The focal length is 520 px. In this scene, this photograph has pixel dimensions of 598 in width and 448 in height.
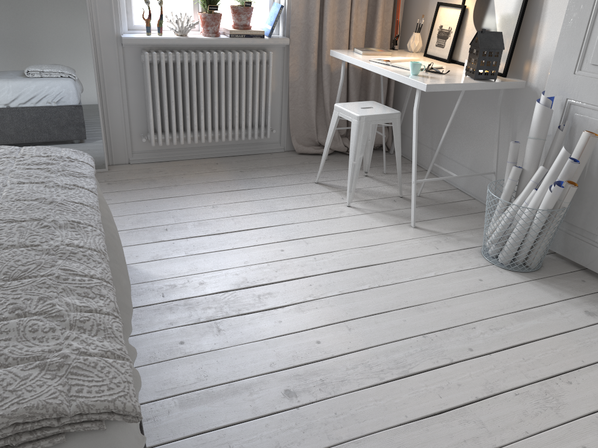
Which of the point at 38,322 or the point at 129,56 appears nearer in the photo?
the point at 38,322

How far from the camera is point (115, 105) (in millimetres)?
3309

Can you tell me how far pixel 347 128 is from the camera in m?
3.69

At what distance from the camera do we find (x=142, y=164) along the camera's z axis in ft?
11.5

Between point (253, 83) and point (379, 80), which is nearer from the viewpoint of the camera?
point (253, 83)

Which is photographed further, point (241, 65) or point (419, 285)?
point (241, 65)

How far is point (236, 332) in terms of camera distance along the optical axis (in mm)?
1975

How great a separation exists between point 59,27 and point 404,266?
235 cm

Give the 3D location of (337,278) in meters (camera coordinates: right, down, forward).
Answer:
(0.17, 0.26, 2.35)

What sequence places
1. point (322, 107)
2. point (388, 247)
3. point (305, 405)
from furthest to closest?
point (322, 107), point (388, 247), point (305, 405)

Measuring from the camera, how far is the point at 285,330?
1997mm

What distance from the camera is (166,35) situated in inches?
128

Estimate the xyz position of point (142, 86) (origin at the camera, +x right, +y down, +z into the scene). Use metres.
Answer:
(-1.01, -0.88, 3.35)

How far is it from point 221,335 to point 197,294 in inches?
11.3

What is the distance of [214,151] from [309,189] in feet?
2.79

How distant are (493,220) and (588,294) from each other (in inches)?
21.4

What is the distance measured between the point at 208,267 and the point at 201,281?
0.12 metres

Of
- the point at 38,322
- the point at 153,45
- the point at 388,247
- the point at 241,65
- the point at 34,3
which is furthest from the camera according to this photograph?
the point at 241,65

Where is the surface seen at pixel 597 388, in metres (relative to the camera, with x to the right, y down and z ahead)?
(1.04, 0.58, 1.81)

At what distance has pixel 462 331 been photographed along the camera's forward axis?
2050 millimetres

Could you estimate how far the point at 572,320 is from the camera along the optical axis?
216 centimetres

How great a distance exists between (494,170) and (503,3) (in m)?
0.91

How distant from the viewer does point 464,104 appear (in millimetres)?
3291
